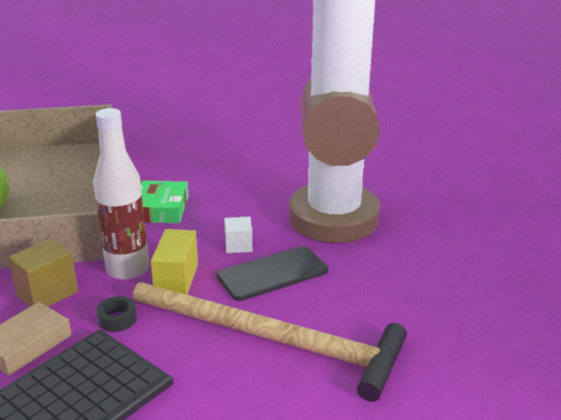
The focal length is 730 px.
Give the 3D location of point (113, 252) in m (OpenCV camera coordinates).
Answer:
(-0.222, 0.057, 0.974)

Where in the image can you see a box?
(175,260)

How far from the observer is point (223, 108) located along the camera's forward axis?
1514mm

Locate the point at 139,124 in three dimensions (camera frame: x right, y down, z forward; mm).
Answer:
(-278, -169, 1444)

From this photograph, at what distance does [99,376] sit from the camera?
80.8 centimetres

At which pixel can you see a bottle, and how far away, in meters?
(118, 202), 0.934 meters

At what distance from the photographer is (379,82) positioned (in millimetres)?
1644

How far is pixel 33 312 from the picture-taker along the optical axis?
0.891 m

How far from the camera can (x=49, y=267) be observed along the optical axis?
920 mm

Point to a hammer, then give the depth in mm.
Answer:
[290, 335], 862 mm

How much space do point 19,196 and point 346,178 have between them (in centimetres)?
53.8

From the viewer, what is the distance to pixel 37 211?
1.146m

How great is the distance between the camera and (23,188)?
3.968 feet

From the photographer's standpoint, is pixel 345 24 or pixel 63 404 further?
pixel 345 24

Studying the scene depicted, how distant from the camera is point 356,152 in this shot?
1007mm

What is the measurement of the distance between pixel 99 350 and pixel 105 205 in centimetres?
19.2

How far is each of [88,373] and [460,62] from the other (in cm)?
127.3

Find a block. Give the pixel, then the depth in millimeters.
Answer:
[238, 234], 1035 millimeters

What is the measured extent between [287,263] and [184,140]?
463 mm

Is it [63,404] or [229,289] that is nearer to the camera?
[63,404]
